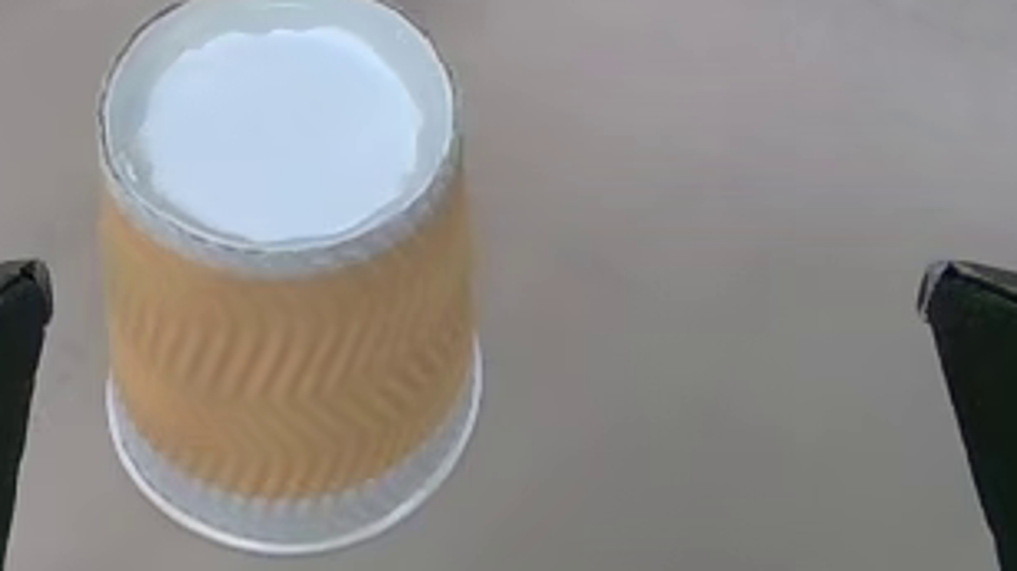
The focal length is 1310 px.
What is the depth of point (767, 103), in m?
0.298
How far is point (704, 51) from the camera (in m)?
0.306
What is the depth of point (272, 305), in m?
0.182
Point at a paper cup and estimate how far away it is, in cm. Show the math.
Location: (295, 368)
Edge pixels: (106, 275), (469, 257)
Span in the image = sqrt((469 - 106)^2 + (275 - 257)^2) = 363 px
Real span ≈ 5.6 cm
Depth = focal length * real span / span in the image = 1310 * 5.6 / 363 = 20.2 cm
